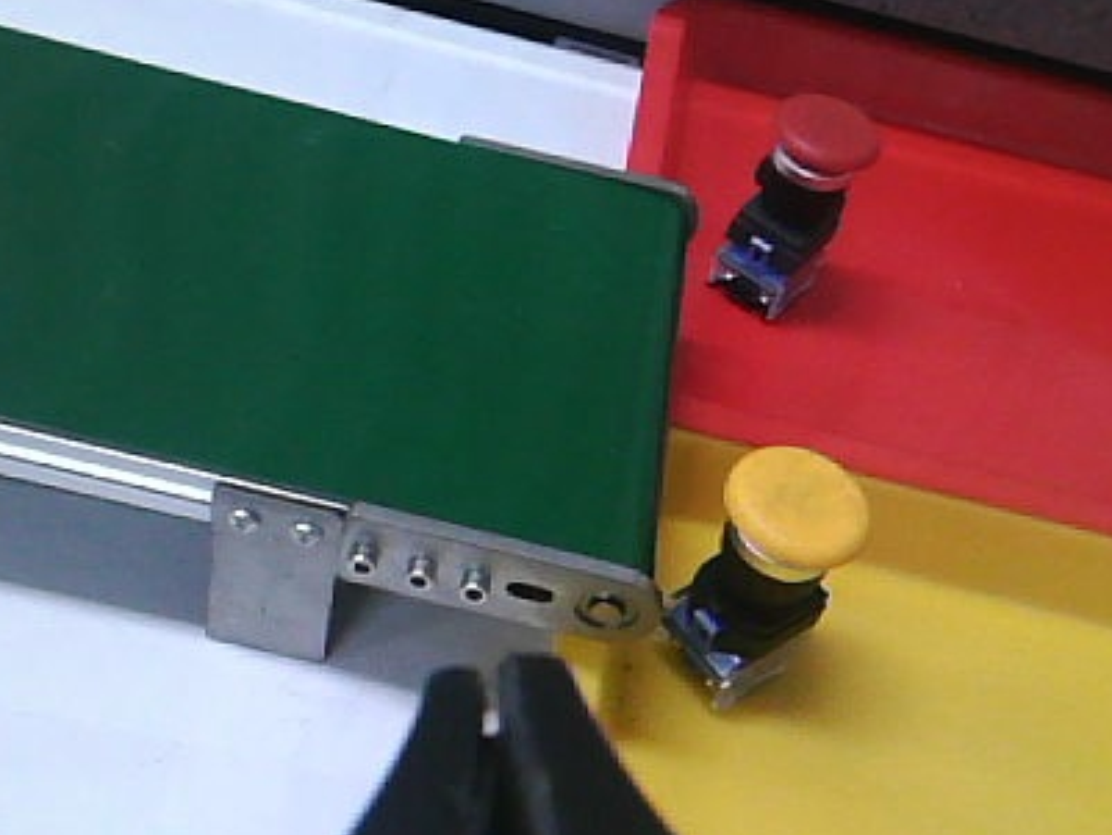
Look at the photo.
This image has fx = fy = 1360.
Q1. What is the depth of the red tray located at (1093,306) relative to the yellow-capped button located at (797,511), as seen from the camera: closer or farther?
(A) closer
(B) farther
A1. B

Q2. To drag the yellow-capped button located at (797,511) across to the red button located at (827,137), does it go up or down in the image?
(A) down
(B) up
A2. B

Q3. Compared with 5 centimetres, is the yellow-capped button located at (797,511) narrower?
(A) No
(B) Yes
A3. B

Q4. In the frame, which way do you look from the yellow-capped button located at (797,511) to find the red tray located at (1093,306): down or up?
(A) up
(B) down
A4. A

Q5. Is the 2 centimetres opening of the gripper wide enough for the red button located at (827,137)?
(A) Yes
(B) No
A5. B

Q6. Taking the red button located at (827,137) as the fixed target, in which direction, right or left, must the red tray located at (1093,306) travel within the frame?
(A) left
(B) right
A6. A

Q7. right or left: where does the yellow-capped button located at (797,511) have to go to get to the red tray located at (1093,306)?
(A) left
(B) right
A7. B

